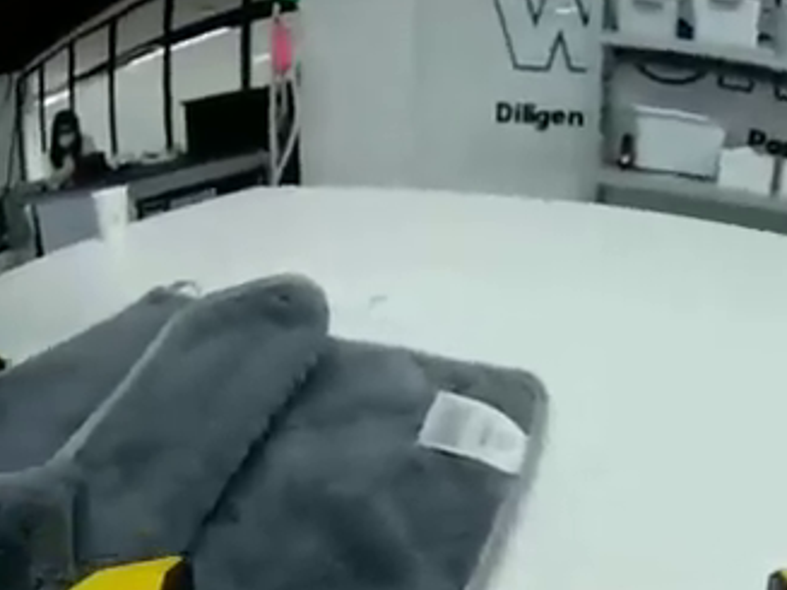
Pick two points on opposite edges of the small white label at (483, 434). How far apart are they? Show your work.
Physical size ≈ 5.1 cm
Opposite edges: (427, 416), (526, 448)
Size in pixels = √((526 − 427)² + (448 − 416)²) = 104 px
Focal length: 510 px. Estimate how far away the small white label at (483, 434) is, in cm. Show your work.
Depth = focal length × physical size ÷ size in pixels = 510 × 5.1 ÷ 104 = 25.0 cm
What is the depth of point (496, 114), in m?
2.47
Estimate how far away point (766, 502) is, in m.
0.20
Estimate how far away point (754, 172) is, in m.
1.77
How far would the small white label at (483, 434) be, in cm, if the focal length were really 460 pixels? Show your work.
Depth = focal length × physical size ÷ size in pixels = 460 × 5.1 ÷ 104 = 22.6 cm
